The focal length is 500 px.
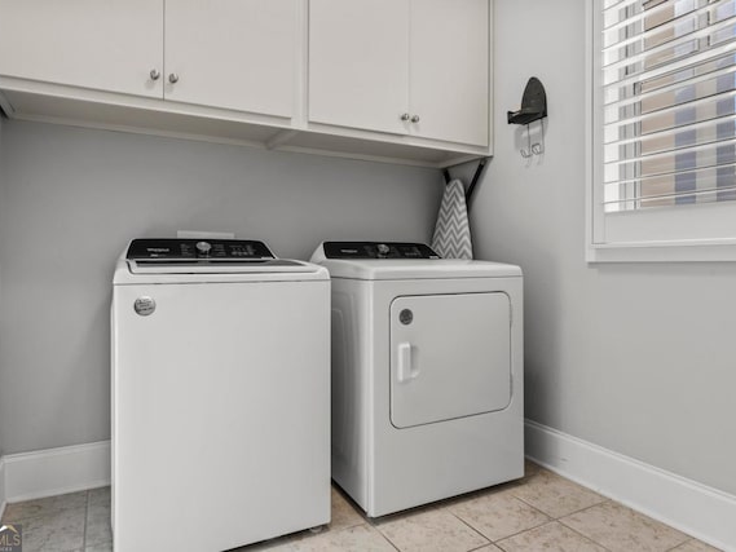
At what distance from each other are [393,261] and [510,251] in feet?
2.05

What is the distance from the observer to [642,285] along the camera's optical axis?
1.74 m

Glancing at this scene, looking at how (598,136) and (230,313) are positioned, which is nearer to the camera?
(230,313)

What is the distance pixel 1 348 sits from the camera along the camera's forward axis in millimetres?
1748

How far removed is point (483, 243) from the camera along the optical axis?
2.43 m

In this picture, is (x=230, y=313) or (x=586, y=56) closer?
(x=230, y=313)

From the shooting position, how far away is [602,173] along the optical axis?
1.83m

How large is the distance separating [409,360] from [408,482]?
0.42m

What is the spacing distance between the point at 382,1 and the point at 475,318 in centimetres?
131

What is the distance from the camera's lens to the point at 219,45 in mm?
1707

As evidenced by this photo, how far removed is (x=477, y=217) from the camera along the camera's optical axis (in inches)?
96.8

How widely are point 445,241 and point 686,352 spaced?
113 centimetres

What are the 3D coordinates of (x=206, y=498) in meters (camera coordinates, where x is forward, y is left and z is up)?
(1.41, 0.46, -0.63)

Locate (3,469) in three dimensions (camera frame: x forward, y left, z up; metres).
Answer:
(1.74, 1.29, -0.69)

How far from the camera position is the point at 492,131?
232 centimetres

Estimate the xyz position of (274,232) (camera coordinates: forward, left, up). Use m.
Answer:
(2.20, 0.41, 0.19)

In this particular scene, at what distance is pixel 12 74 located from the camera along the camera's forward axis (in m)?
1.44

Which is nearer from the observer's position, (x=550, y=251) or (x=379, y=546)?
(x=379, y=546)

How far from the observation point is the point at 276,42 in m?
1.80

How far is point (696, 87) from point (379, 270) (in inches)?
46.1

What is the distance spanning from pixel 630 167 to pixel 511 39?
2.77 feet
